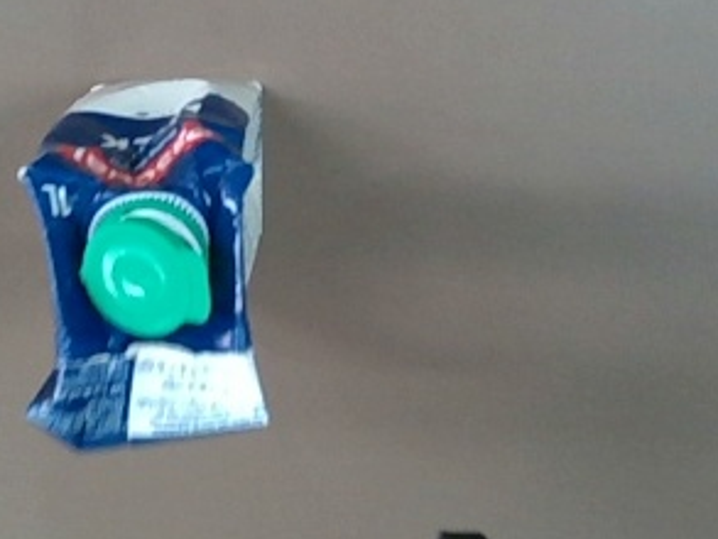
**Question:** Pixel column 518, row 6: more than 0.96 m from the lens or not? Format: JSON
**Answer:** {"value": false}

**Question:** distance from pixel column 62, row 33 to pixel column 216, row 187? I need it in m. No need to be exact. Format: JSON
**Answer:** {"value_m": 0.19}

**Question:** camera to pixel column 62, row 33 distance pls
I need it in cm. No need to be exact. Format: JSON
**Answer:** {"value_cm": 39}

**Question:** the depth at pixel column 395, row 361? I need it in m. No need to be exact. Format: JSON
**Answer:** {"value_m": 0.45}

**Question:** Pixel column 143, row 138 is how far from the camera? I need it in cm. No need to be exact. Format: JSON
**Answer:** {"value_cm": 27}

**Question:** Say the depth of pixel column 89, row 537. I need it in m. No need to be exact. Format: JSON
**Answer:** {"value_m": 0.46}

